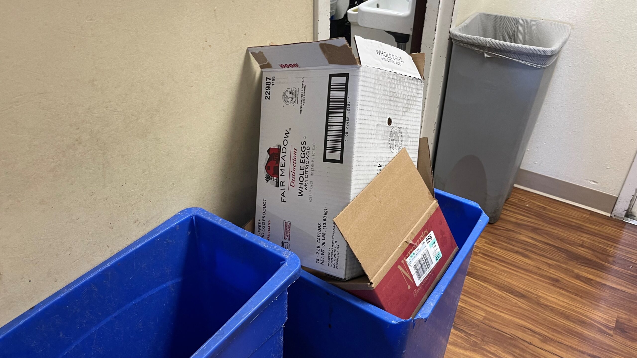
**Question:** Depth-wise, the grey trash can at <493, 104> or the white cardboard box at <329, 139>: which comes first?
**Answer:** the white cardboard box

**Question:** Tell me the distance between the camera and the box flap at <385, 213>. (in cm)
**Answer:** 91.1 cm

**Question:** longest dimension the white cardboard box at <329, 139>
(in cm)
**Answer:** 40.9 cm

